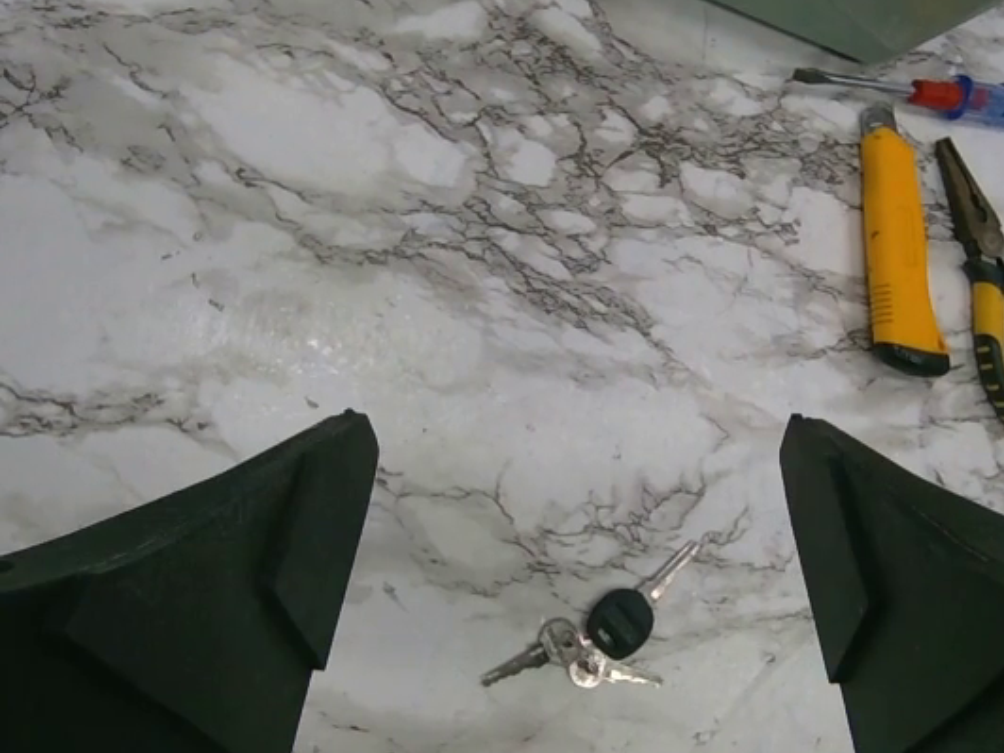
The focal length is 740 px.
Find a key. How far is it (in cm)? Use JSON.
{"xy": [618, 625], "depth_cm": 32.1}
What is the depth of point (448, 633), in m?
0.30
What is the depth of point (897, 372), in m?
0.38
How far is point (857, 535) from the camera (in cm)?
10.7
